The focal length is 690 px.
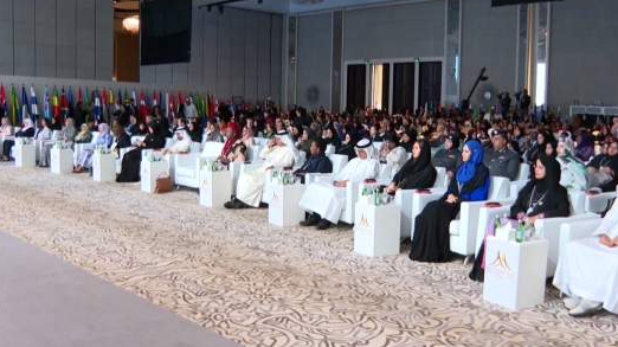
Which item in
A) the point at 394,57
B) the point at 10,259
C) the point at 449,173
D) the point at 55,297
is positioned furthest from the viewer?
the point at 394,57

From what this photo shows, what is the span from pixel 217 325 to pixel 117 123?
32.0 feet

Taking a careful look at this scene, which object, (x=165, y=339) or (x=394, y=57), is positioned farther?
(x=394, y=57)

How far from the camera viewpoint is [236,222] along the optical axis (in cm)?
841

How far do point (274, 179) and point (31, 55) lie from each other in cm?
1488

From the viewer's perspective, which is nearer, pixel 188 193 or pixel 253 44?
pixel 188 193

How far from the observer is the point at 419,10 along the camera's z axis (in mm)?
21675

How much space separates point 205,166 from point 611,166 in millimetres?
5394

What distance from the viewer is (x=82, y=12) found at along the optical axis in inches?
839

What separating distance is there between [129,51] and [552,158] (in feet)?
86.5

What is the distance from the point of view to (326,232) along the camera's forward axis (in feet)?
25.7

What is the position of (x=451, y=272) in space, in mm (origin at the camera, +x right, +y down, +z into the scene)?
(1270, 885, 6097)

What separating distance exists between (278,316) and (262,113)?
17719 mm

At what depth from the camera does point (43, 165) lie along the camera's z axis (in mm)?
14542

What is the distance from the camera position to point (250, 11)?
2522cm

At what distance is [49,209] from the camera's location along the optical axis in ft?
29.6

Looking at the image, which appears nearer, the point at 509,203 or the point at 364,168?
the point at 509,203

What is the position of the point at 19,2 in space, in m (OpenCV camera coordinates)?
(-8.40, -4.95, 20.15)

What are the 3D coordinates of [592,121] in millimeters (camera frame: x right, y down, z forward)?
(6938, -1275, 16672)

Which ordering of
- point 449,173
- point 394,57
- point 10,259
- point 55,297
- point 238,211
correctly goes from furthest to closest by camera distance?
point 394,57 > point 238,211 > point 449,173 > point 10,259 > point 55,297

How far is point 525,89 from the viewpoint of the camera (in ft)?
61.8

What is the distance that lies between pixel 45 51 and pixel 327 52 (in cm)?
938

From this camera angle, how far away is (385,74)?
23.2 meters
